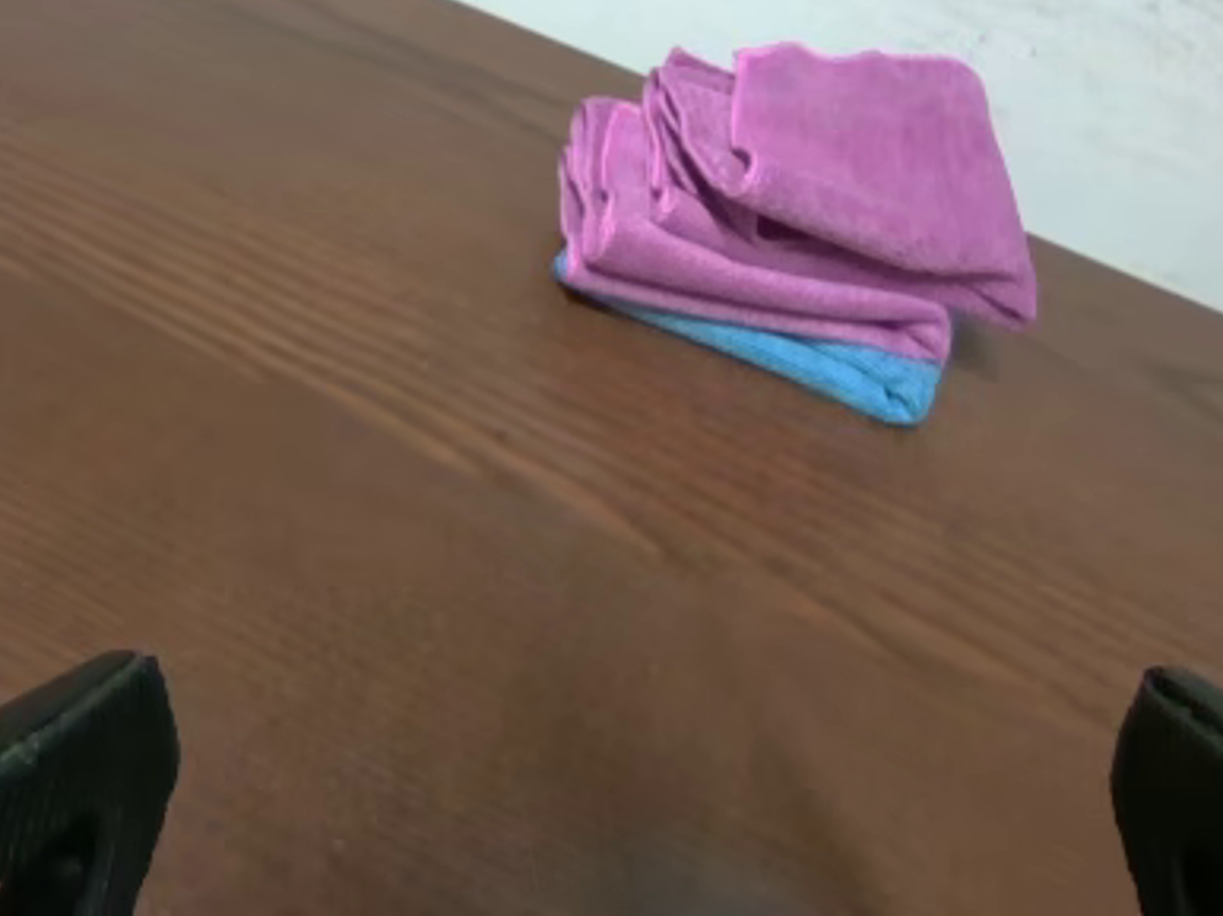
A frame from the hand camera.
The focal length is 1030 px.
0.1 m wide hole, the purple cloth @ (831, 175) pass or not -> No
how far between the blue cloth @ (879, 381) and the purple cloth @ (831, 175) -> 0.084 m
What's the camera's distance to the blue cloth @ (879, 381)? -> 0.402 m
